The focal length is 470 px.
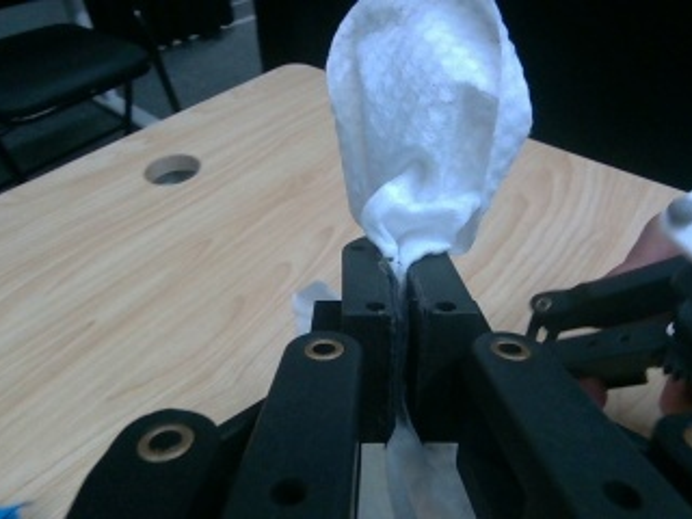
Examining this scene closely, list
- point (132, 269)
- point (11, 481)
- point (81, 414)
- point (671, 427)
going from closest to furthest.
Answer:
point (671, 427), point (11, 481), point (81, 414), point (132, 269)

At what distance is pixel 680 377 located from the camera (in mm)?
154

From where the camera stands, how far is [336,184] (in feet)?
1.320

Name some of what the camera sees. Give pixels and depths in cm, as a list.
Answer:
- white wipe [429,120]: 9.7 cm

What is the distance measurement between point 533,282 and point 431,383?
26.9 cm

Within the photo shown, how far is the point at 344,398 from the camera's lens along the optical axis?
0.201 ft

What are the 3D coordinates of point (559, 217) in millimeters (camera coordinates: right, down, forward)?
(169, -34, 373)

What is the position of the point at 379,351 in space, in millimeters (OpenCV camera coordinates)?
(6, 16, 80)

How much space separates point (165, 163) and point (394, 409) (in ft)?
1.361

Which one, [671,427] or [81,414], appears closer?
[671,427]

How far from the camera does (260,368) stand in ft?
0.897

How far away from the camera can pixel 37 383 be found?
26.7 centimetres

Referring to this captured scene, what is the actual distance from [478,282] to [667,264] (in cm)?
16.5

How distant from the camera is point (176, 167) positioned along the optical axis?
0.445 m

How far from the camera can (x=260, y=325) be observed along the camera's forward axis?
0.296m

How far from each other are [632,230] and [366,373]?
14.10 inches

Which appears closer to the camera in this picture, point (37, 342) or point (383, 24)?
point (383, 24)

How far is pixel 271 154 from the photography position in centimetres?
43.9
